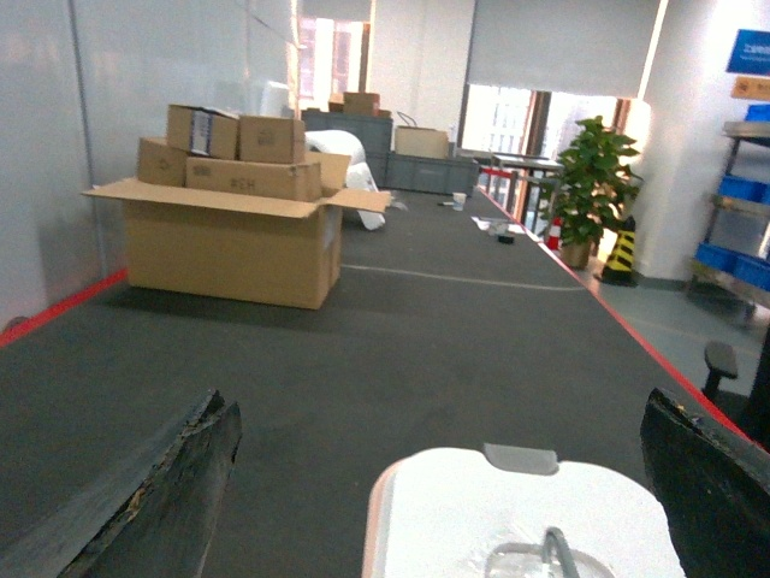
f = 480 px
[request] What is the true length of the box at x=196, y=129, not its size in pixels? [mm] Digits only.
[reply] 153
[request] How distant is the box at x=196, y=129 from the brown cardboard carton at x=161, y=161? [mm] Digits only.
[reply] 114
[request] Planning a pinch grasp on the box at x=196, y=129: how wide is it? [mm] Digits only.
[reply] 98
[request] i need the depth for the brown cardboard carton at x=161, y=161
[mm] Digits only.
[reply] 1084
